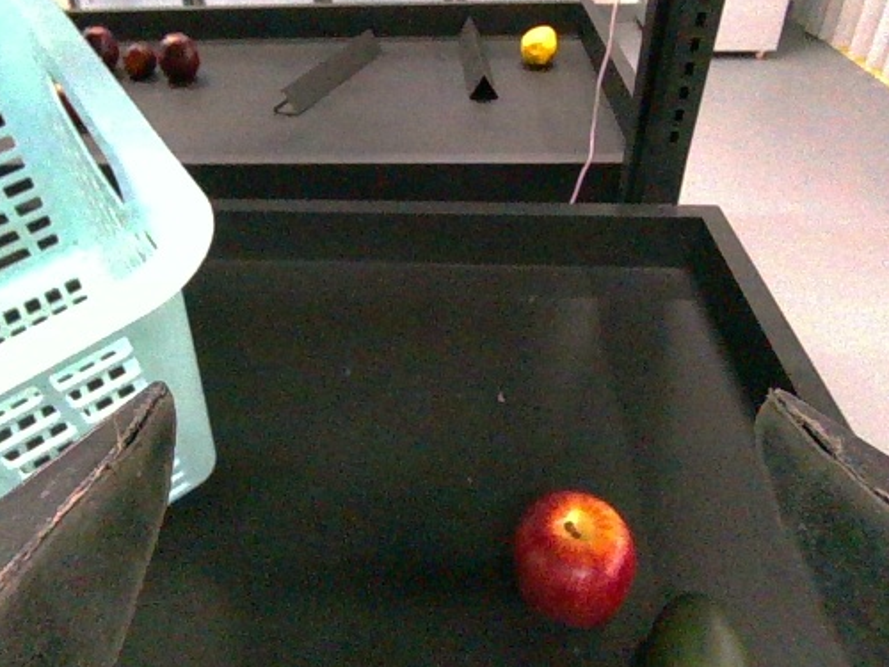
how do i move the hand so it points straight at the dark green fruit, left/right and up/down
Give it in millimeters. Roughly is fine.
=> right 162, down 337
which way to nudge the arm for the apple, left or right
=> right
Determine, in the wrist camera frame, whether the TCP must shift up or down to point straight at the apple.
=> down
How far away along the pointing direction is the dark green fruit from the gripper fingertips, in millimeters? Roughly is fine. Leave out the unit.
=> 169
